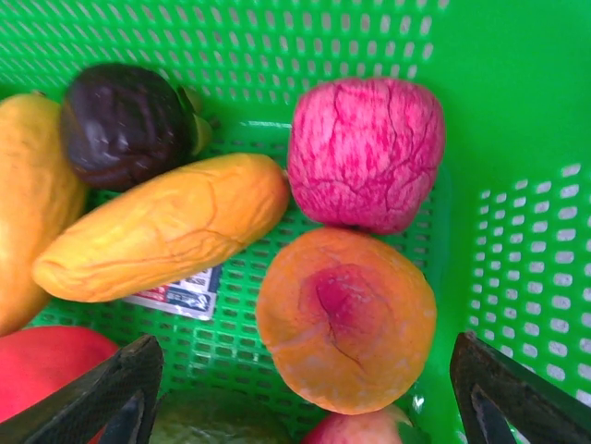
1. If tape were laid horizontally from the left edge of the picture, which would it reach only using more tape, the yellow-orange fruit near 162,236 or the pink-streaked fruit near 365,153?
the pink-streaked fruit
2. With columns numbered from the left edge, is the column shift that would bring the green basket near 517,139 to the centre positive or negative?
negative
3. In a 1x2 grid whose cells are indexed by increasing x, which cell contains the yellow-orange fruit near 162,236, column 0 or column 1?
column 0
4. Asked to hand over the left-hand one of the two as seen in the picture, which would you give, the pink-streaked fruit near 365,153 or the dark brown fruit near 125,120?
the dark brown fruit
